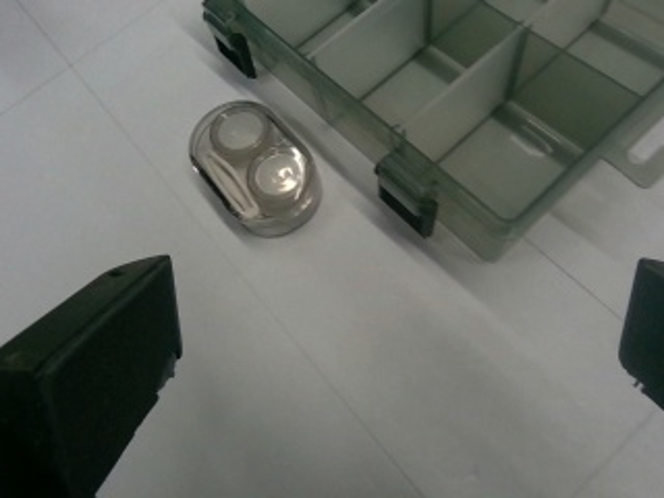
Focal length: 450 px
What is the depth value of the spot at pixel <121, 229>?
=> ~21 cm
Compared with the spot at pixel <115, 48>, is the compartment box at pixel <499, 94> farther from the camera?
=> No
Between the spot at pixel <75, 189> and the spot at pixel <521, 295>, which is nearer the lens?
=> The spot at pixel <521, 295>
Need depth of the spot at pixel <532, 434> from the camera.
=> ~15 cm
